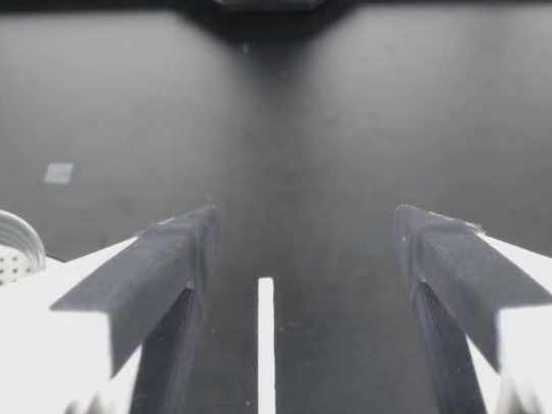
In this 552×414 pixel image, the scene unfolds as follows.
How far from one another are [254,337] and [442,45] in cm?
32.7

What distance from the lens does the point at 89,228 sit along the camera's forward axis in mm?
472

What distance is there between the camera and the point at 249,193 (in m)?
0.487

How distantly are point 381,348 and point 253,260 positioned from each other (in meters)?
0.106

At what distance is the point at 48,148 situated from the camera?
51.9cm

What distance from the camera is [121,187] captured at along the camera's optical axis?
19.45 inches

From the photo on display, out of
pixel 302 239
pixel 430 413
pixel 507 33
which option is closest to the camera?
pixel 430 413

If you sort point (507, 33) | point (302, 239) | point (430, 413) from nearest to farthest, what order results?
1. point (430, 413)
2. point (302, 239)
3. point (507, 33)

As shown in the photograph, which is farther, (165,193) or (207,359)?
(165,193)

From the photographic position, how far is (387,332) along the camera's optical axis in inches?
16.30

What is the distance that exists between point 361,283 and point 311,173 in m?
0.102

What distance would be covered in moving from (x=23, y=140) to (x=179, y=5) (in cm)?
20.4

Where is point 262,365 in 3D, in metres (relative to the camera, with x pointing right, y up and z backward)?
(-0.008, -0.097, -0.404)

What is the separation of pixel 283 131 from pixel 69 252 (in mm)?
185

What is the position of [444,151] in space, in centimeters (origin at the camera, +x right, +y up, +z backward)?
(13.2, 4.4, -50.6)

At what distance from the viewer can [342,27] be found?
0.601 metres

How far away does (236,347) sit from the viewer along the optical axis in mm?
412

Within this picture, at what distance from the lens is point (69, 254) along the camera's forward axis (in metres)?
0.459

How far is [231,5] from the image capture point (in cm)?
59.1

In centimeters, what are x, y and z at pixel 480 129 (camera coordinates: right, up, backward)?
(16.5, 6.2, -51.8)

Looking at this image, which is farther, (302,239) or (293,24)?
(293,24)

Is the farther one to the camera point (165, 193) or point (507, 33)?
point (507, 33)

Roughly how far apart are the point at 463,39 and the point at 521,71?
0.204 feet
